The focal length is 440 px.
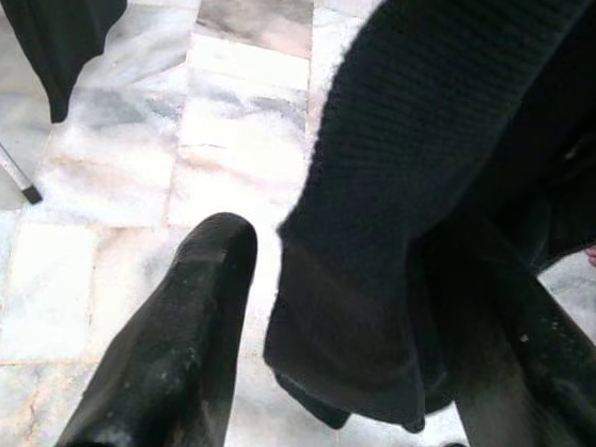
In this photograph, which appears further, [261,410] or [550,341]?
[261,410]

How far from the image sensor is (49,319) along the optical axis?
73.9 cm

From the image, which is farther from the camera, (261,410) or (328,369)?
(261,410)

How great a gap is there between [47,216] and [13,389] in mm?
308

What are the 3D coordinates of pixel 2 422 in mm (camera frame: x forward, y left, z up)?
(676, 452, -306)

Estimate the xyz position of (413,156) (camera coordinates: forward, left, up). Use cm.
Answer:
(6.3, -1.7, 1.0)

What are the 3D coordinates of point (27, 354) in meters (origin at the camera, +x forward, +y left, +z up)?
(0.711, 0.438, -0.213)

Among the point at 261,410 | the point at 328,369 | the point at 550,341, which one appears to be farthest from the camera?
the point at 261,410

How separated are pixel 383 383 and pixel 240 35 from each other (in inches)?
45.14

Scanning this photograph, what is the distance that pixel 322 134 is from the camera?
0.061m

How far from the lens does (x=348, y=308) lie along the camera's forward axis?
0.274ft

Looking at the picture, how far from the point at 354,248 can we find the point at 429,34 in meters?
0.033

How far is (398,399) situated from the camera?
110 millimetres

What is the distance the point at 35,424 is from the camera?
0.681 m

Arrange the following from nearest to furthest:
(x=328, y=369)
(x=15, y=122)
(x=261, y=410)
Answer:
(x=328, y=369) → (x=261, y=410) → (x=15, y=122)

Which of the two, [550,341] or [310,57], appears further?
[310,57]

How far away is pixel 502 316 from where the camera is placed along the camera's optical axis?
0.210 ft

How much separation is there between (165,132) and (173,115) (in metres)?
0.051

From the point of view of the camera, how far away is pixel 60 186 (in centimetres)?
86.0

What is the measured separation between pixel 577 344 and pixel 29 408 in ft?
2.711

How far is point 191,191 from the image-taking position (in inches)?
34.52

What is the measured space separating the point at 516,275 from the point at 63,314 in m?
0.817

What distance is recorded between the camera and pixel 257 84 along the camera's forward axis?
1.034m
